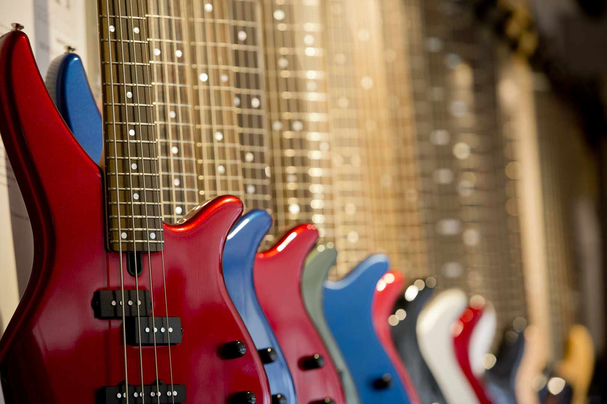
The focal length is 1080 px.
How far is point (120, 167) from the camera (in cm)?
88.4
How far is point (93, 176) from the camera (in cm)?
86.6
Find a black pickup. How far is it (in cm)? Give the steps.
Position in the image: (114, 303)
Opposite edges: (91, 305), (151, 303)
Size in pixels = sqrt((151 - 91)^2 + (305 - 303)^2) = 60 px
Real size ≈ 4.7 cm
Depth = focal length * real size / size in pixels = 1080 * 4.7 / 60 = 84.6 cm
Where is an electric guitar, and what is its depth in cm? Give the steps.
Position in the image: (76, 101)
Opposite edges: (58, 56), (98, 160)
Size in pixels = sqrt((98 - 58)^2 + (160 - 56)^2) = 111 px
Real size ≈ 10.2 cm
Depth = focal length * real size / size in pixels = 1080 * 10.2 / 111 = 99.2 cm
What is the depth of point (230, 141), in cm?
116.8
